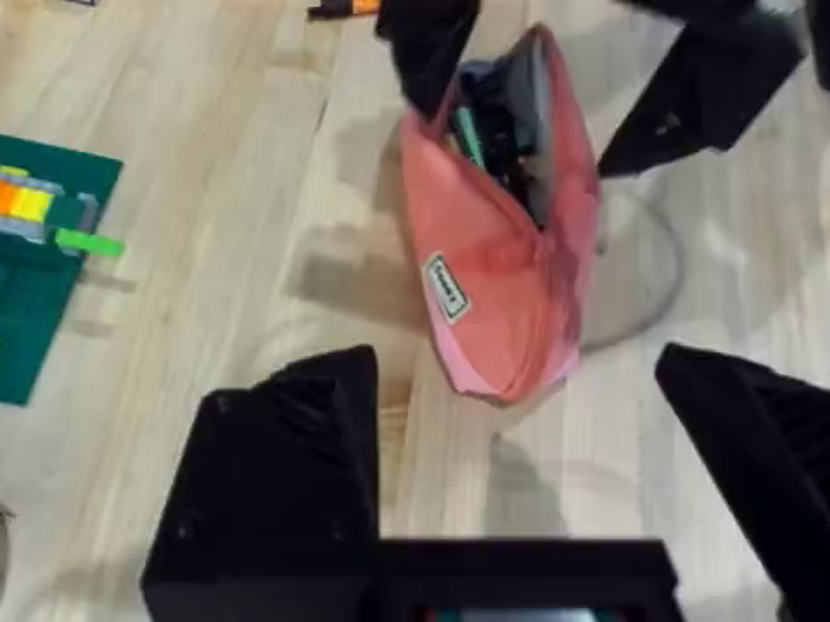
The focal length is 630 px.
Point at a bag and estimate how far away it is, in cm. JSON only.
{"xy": [505, 251], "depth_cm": 30.5}
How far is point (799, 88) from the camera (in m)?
0.51
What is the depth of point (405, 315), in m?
0.38
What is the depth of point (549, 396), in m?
0.37
